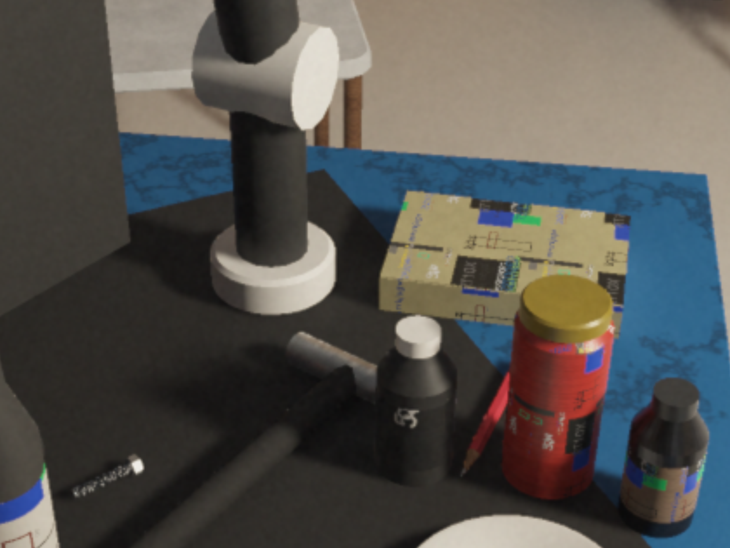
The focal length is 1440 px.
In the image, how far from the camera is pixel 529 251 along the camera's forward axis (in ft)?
3.920

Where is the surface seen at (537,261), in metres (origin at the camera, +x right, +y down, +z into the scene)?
(0.142, -0.010, 1.183)

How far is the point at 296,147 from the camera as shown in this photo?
111.6 centimetres

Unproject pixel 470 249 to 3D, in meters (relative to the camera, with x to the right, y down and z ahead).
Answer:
(0.087, -0.020, 1.196)

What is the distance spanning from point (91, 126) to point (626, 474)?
45.4 centimetres

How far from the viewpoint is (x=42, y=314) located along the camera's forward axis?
3.848 ft

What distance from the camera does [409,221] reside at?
1230 mm

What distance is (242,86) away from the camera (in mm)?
1068

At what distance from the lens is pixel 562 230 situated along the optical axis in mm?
1221

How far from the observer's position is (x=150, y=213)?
1298mm

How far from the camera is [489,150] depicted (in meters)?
2.786
